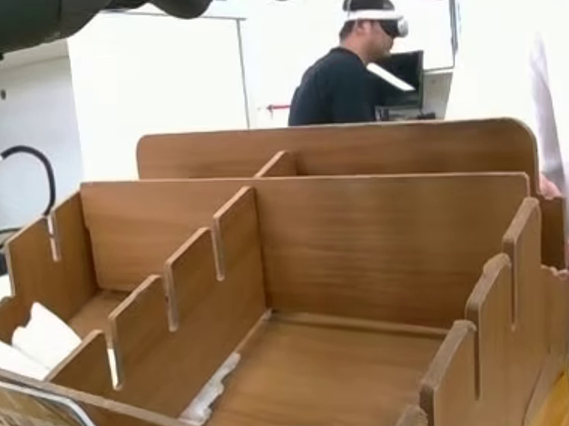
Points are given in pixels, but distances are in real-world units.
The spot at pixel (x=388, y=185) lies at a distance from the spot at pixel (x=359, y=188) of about 0.9 centimetres.
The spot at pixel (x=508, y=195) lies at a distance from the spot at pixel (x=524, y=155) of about 1.6 centimetres.
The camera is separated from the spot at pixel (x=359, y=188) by 19.9 centimetres.
